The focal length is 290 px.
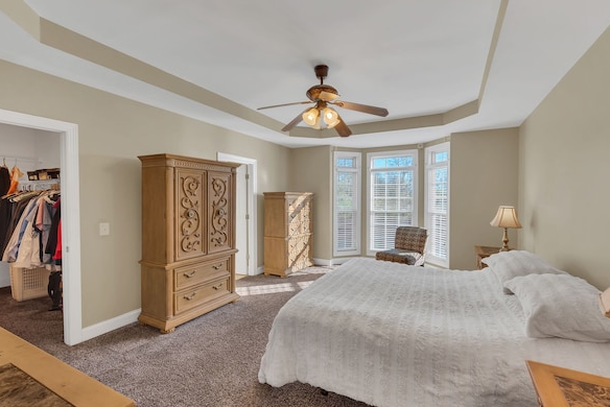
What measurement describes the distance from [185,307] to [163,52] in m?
2.54

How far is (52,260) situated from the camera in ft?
10.8

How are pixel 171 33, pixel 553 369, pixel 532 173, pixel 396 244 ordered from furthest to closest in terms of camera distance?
1. pixel 396 244
2. pixel 532 173
3. pixel 171 33
4. pixel 553 369

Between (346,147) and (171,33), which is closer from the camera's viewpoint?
(171,33)

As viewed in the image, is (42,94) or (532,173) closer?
(42,94)

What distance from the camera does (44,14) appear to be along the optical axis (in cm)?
210

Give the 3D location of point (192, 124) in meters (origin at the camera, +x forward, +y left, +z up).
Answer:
(3.95, 1.51, 1.06)

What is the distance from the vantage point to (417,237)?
483 centimetres

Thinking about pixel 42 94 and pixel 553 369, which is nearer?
pixel 553 369

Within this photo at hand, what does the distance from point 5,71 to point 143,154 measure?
3.97 ft

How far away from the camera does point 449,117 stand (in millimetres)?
4042

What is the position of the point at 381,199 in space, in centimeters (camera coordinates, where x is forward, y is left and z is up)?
(576, -155, 7)

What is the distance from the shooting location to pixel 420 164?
17.4 feet

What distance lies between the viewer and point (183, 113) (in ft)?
12.3

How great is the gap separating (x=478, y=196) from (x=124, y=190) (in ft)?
15.5

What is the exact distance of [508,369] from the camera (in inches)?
55.2

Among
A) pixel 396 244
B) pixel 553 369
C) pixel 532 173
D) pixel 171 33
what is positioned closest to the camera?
pixel 553 369

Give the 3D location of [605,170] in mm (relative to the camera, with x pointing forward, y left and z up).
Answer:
(1747, -1879, 206)

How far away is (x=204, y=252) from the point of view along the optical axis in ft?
11.3

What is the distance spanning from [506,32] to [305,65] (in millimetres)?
1603

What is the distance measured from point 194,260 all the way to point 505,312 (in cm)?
292

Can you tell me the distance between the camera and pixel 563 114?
7.82ft

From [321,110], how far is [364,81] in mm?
696
